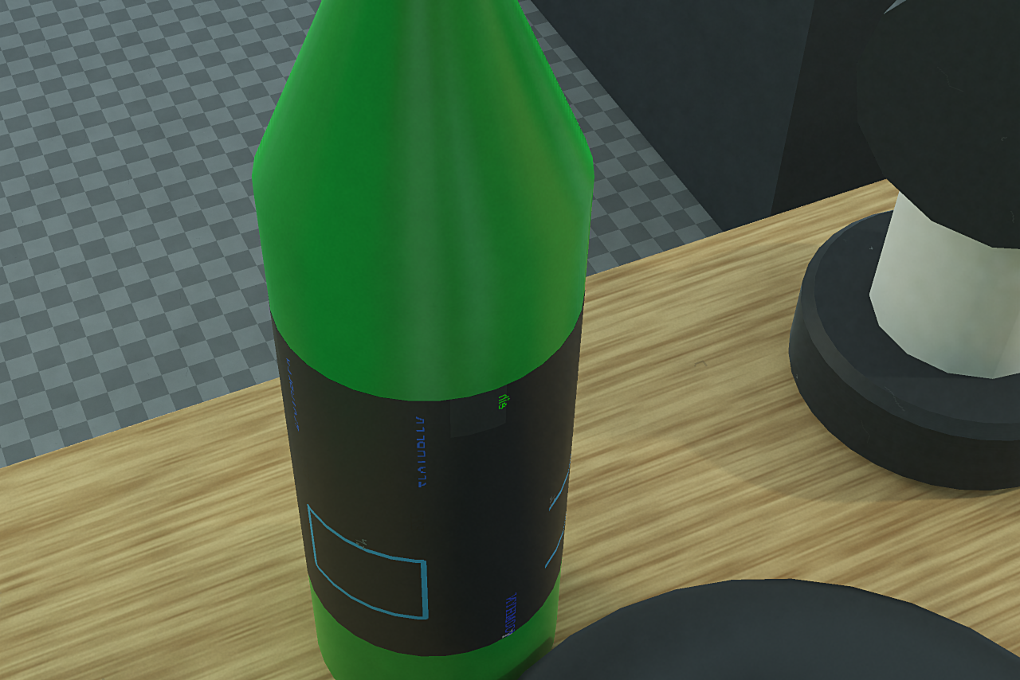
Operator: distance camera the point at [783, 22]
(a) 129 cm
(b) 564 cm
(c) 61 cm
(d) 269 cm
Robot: a
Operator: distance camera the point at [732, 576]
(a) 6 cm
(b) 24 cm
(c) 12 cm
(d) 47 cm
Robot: d
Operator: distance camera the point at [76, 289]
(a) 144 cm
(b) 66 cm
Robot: a
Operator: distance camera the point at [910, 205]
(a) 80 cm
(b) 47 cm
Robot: b
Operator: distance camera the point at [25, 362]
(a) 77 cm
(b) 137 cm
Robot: b
